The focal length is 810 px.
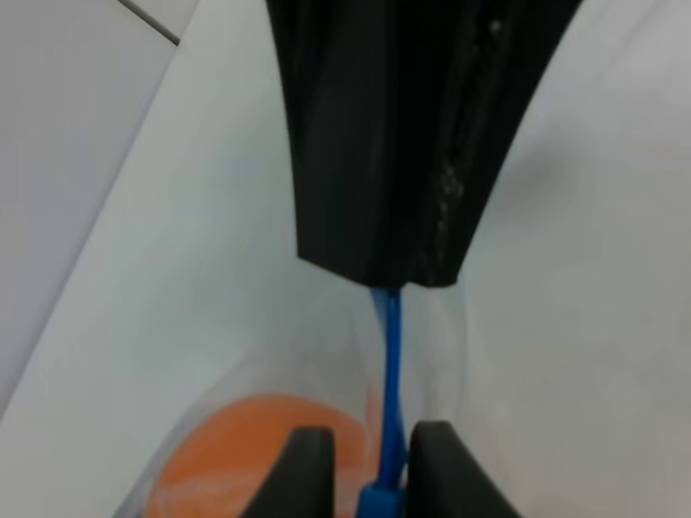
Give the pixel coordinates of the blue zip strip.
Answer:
[391,384]

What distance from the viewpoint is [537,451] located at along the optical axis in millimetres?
282

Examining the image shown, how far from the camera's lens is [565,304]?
0.990ft

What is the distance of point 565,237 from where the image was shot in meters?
0.32

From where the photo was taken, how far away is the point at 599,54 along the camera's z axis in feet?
1.13

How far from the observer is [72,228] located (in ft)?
1.85

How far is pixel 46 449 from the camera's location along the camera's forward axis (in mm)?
508

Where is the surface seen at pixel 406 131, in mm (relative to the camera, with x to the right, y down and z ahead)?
(10, -21, 133)

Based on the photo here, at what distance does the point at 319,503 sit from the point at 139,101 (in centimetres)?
52.7

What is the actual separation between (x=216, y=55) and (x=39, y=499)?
317 millimetres

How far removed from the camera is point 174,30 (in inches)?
23.90

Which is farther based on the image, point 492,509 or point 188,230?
point 188,230

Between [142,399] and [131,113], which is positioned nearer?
[142,399]

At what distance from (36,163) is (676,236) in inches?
16.06

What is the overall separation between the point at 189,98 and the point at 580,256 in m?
0.35

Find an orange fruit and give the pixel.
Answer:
[217, 507]

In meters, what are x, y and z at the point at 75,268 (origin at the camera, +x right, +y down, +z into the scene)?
(-0.190, 0.007, 0.576)

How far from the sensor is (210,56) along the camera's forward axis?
58.5 cm

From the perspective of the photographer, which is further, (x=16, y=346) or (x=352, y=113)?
(x=16, y=346)
